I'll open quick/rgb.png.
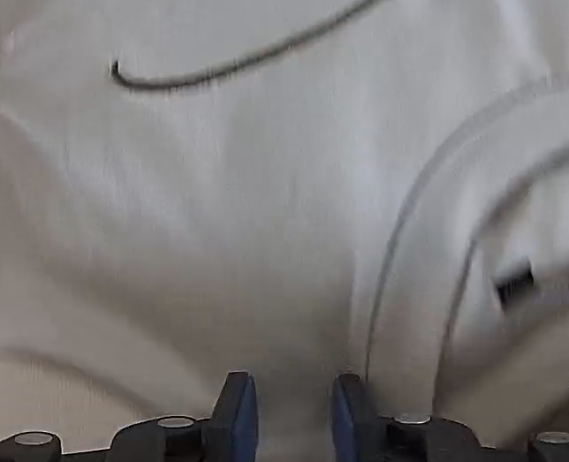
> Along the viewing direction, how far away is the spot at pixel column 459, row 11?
about 18.1 cm
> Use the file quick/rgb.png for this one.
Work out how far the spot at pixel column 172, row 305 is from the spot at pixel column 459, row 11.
about 11.5 cm
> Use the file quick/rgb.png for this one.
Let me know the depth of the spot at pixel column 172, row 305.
about 16.4 cm
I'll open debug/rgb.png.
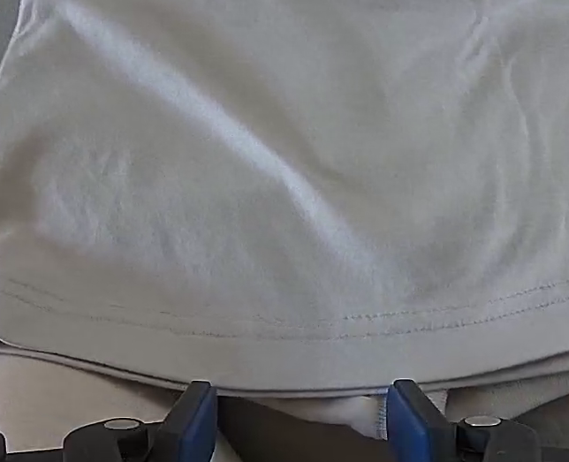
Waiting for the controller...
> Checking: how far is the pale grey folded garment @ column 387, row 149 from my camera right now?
about 22.8 cm
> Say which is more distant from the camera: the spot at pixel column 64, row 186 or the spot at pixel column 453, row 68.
the spot at pixel column 453, row 68
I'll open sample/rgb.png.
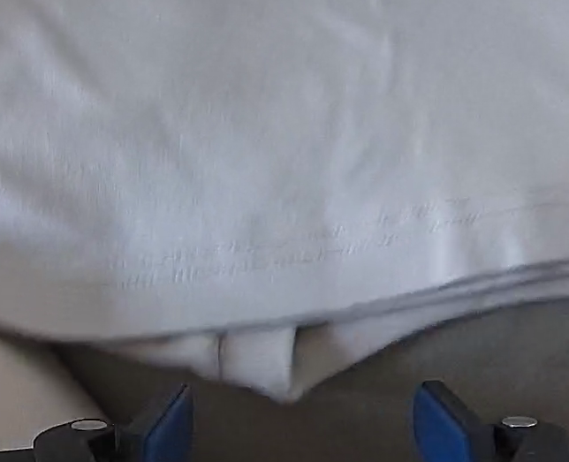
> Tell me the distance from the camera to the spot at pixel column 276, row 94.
about 20.6 cm
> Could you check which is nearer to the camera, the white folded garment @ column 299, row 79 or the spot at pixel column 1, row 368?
the spot at pixel column 1, row 368
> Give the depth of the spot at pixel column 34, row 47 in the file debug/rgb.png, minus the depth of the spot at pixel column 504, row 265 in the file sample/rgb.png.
6.1 cm
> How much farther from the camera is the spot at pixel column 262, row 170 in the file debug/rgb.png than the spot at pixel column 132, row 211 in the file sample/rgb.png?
3.5 cm
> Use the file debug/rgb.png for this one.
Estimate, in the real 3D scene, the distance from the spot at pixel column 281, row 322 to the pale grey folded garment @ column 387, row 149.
about 7.4 cm
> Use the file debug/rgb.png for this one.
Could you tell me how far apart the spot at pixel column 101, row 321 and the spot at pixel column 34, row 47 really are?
about 11.9 cm
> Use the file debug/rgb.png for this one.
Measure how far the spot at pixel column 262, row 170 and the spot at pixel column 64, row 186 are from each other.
about 6.6 cm
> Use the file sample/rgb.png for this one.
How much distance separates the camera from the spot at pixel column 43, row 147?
about 19.3 cm
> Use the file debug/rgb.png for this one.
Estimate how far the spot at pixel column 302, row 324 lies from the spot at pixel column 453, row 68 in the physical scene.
about 12.4 cm
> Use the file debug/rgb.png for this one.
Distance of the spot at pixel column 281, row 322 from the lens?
about 19.7 cm
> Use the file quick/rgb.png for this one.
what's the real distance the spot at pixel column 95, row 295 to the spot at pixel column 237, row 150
about 5.5 cm
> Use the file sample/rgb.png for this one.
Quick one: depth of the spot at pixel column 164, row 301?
about 17.8 cm
